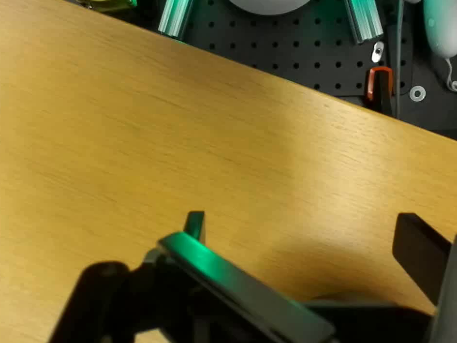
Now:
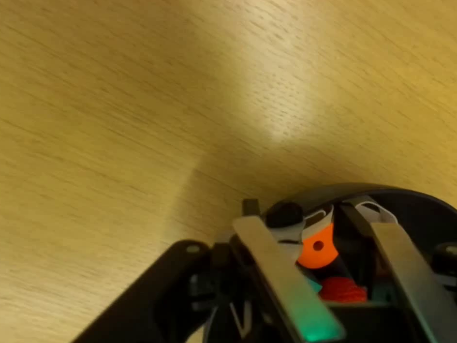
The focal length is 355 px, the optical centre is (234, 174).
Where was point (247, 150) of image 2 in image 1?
[276, 267]
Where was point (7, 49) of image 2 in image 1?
[123, 219]
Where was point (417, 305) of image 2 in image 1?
on the gripper
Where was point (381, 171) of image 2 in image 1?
[386, 275]
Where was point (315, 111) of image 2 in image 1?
[323, 235]
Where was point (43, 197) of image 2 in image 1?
hidden
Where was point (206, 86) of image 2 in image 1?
[242, 227]
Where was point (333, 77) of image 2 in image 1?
[333, 211]
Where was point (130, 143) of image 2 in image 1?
hidden
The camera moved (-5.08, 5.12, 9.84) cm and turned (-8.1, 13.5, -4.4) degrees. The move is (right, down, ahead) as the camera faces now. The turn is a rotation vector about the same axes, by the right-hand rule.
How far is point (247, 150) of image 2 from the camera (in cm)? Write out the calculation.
In image 1: (276, 267)
Lens distortion: small
Corrected for the turn = (276, 267) rotated by (8.1, -13.5, 4.4) degrees = (187, 215)
Shift in y = 215 − 150 = 65 px
Pixels from centre = 215 − 174 = 41 px
Depth = (focal length × move down − pixels from centre × move ahead) ÷ shift = (355 × 5.12 − 41 × 9.84) ÷ 65 = (1817.6 − 403.44) ÷ 65 = 1414.16 ÷ 65 = 21.8 cm
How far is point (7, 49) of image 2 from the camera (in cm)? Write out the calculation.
In image 1: (123, 219)
Lens distortion: small
Corrected for the turn = (123, 219) rotated by (8.1, -13.5, 4.4) degrees = (21, 158)
Shift in y = 158 − 49 = 109 px
Pixels from centre = 158 − 174 = -16 px
Depth = (focal length × move down − pixels from centre × move ahead) ÷ shift = (355 × 5.12 − (-16) × 9.84) ÷ 109 = (1817.6 − (-157.44)) ÷ 109 = 1975.04 ÷ 109 = 18.1 cm
